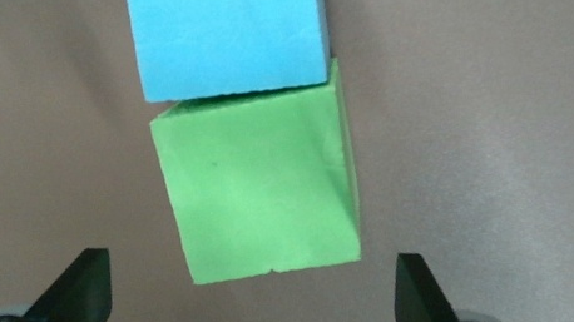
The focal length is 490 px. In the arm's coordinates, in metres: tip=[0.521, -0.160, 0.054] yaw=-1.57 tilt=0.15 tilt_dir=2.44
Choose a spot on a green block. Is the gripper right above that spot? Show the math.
Green block: pixel (260, 173)
Going straight down, the gripper lands at: (254, 275)
Offset right in the picture ≈ 0.004 m
Offset up in the picture ≈ 0.037 m
Picture right, in the arm's axes = (cos(yaw), sin(yaw)) = (cos(-1.57), sin(-1.57)) = (0.001, -1.000)
Picture up, in the arm's axes = (-sin(yaw), cos(yaw)) = (1.000, 0.001)
Move = offset right * picture right + offset up * picture up = 0.004 * (0.001, -1.000) + 0.037 * (1.000, 0.001) = (0.037, -0.004) m
New position = tip + move = (0.521, -0.160) + (0.037, -0.004) = (0.558, -0.164) m
Length of the move = sqrt(0.037^2 + (-0.004)^2) = 0.037 m
Lined up (within 0.02 m)? 0.037 >= 0.02, so no
